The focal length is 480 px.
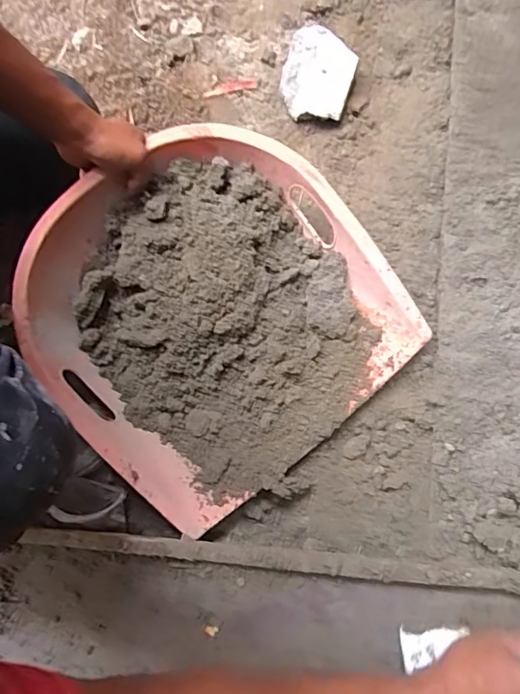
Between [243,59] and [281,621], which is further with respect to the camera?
[243,59]

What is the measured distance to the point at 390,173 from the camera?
27.84 inches

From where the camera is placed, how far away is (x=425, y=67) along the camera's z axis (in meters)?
0.731

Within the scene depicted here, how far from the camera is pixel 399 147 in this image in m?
0.711

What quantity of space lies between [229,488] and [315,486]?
0.109 m

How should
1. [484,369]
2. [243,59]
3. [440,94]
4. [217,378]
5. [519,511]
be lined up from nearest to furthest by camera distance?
[519,511], [484,369], [217,378], [440,94], [243,59]

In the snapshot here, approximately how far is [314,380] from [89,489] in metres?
0.320

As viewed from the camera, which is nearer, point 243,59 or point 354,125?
point 354,125

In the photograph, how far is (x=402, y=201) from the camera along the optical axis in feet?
2.260

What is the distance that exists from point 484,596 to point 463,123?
0.595 meters

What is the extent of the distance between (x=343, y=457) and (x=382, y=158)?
43.5 cm

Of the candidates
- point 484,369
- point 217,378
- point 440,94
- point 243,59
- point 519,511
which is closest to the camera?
point 519,511

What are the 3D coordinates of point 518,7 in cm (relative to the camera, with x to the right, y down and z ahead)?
(36.4, -47.2, 70.3)

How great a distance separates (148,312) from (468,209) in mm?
429

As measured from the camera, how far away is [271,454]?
0.585 m

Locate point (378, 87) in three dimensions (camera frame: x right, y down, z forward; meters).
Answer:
(0.180, -0.388, 0.760)

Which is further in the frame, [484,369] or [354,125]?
[354,125]

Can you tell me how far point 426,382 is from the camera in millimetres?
594

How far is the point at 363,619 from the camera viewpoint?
484 millimetres

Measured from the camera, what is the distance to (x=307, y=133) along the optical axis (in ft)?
2.491

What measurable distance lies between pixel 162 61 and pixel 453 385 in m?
0.677

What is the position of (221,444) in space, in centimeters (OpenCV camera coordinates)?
(-4.7, 12.4, 59.9)

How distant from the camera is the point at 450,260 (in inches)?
24.20
